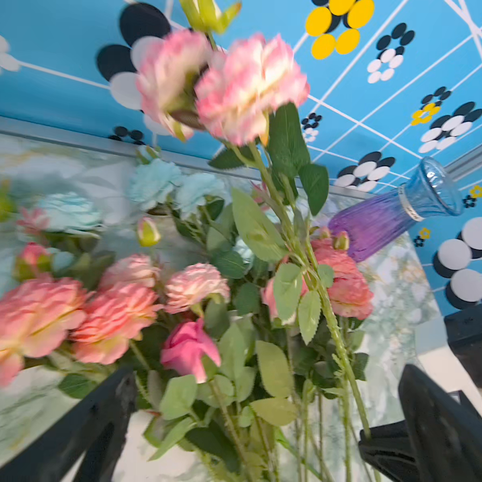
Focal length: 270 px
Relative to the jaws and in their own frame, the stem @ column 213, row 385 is 0.05 meters to the left, 0.16 meters down and 0.11 meters forward.
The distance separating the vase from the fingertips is 0.44 meters.
